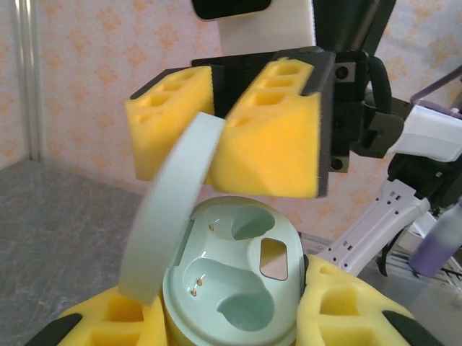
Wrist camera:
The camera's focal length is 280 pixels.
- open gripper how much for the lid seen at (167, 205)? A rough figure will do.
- 10 mm
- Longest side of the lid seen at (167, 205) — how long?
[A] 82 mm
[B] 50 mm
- B
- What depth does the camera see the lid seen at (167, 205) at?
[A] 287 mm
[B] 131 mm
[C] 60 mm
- C
